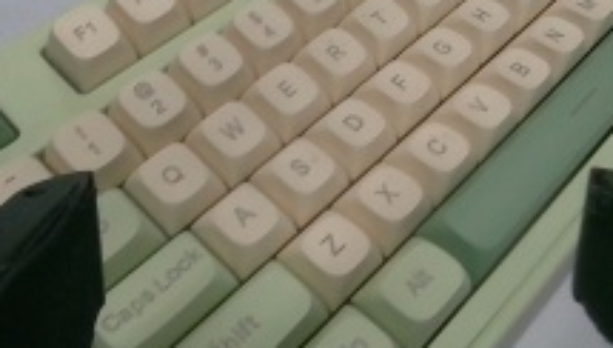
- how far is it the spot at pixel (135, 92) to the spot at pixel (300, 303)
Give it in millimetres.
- 65 millimetres.
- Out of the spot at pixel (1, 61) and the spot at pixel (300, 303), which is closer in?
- The spot at pixel (300, 303).
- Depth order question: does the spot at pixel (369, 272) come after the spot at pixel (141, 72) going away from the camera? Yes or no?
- No.
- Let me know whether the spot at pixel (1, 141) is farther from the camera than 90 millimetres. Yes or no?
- Yes.
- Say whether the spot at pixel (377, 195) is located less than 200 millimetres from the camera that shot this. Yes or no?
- Yes.
